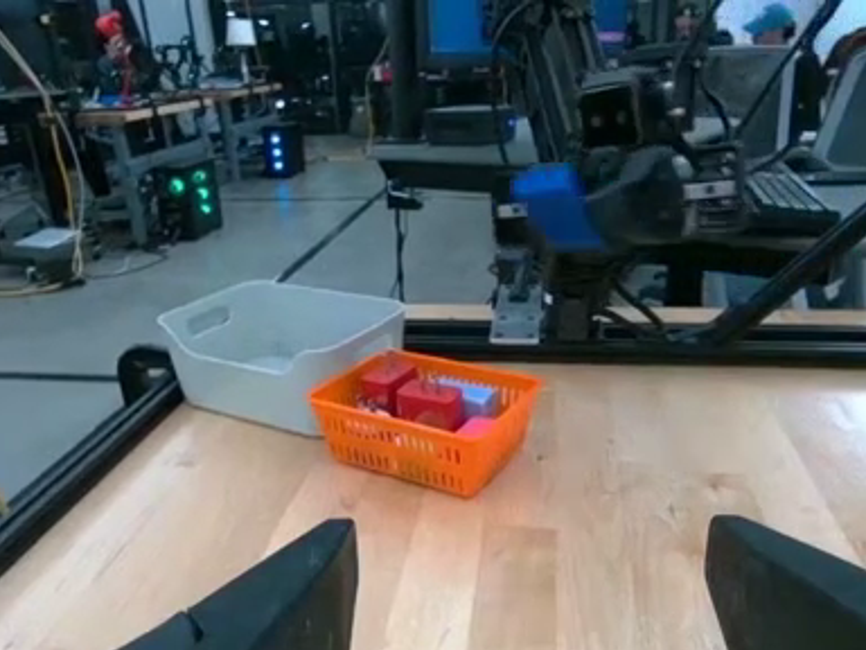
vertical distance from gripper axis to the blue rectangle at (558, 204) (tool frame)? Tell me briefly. About 2.0 centimeters up.
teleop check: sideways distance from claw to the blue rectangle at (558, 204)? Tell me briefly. 5.3 centimeters to the right or so.
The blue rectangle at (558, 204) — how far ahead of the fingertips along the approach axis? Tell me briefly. 41.6 centimeters ahead.
